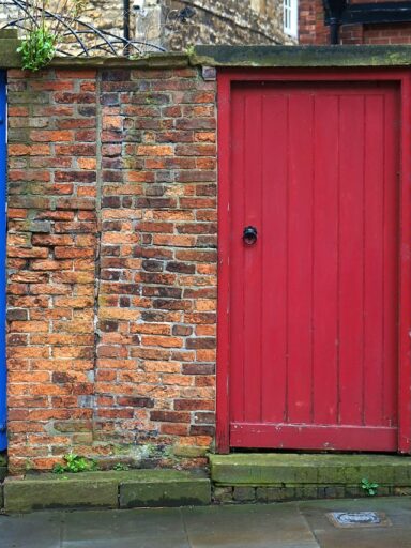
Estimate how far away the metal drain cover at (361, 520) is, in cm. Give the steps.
Endpoints: (329, 519), (386, 519)
Physical size ≈ 31.5 cm
Size in pixels = 386 - 329 = 57 px
Focal length ≈ 1000 px
Depth = focal length · physical size / size in pixels = 1000 · 31.5 / 57 = 552.6 cm
